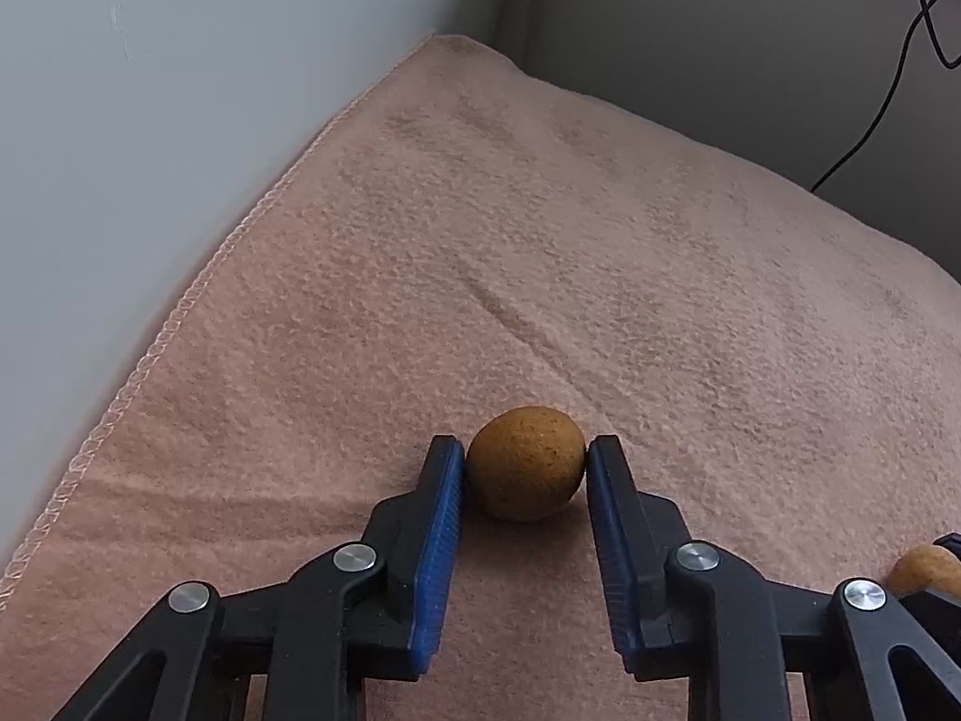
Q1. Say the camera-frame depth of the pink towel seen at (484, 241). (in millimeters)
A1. 170

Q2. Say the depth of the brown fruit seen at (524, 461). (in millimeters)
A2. 110

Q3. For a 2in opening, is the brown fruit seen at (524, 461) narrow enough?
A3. Yes.

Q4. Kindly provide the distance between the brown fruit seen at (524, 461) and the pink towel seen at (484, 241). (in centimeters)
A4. 8

